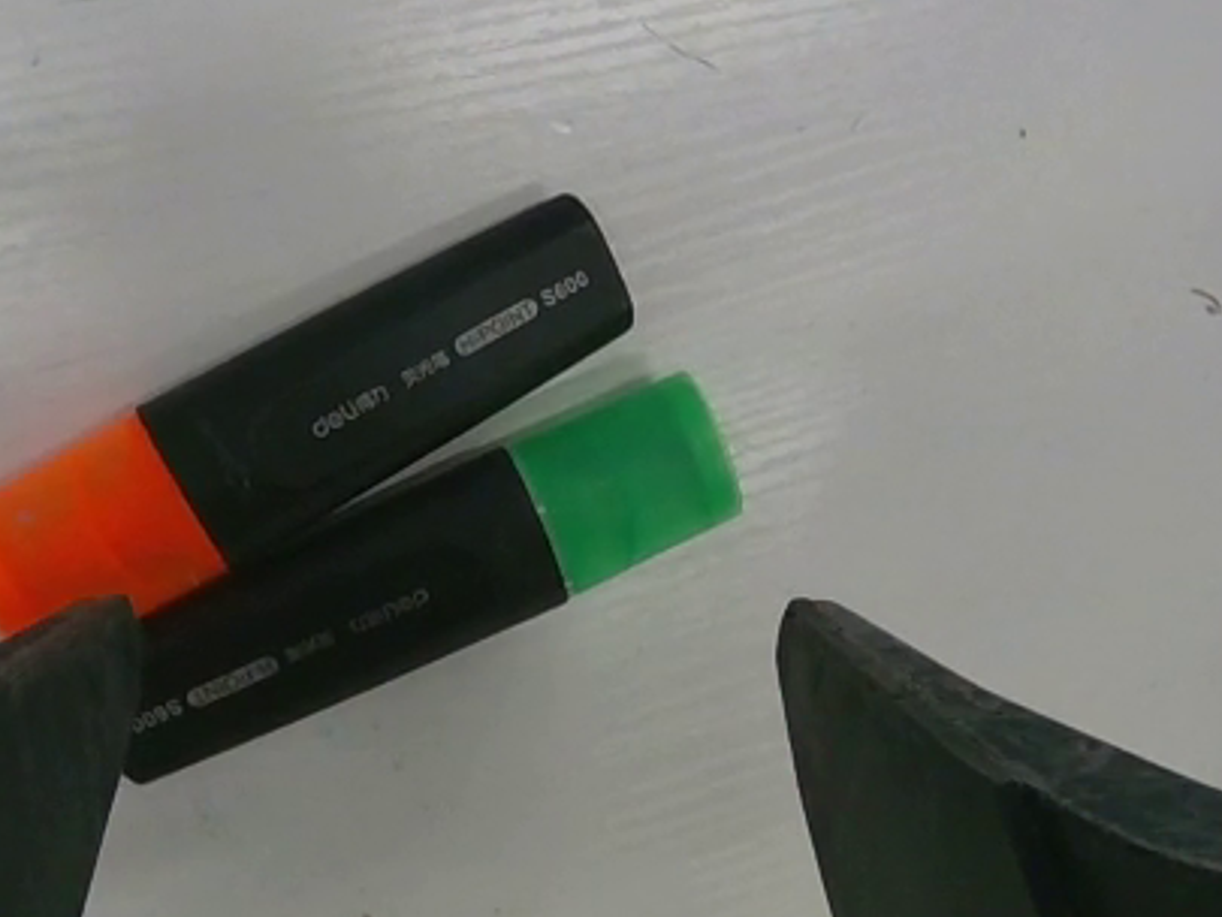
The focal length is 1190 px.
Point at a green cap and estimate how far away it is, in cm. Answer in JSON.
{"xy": [632, 475], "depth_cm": 18.2}
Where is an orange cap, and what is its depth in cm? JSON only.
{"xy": [95, 520], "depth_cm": 16.3}
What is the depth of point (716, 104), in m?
0.19
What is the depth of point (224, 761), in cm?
19.1
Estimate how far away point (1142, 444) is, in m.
0.23
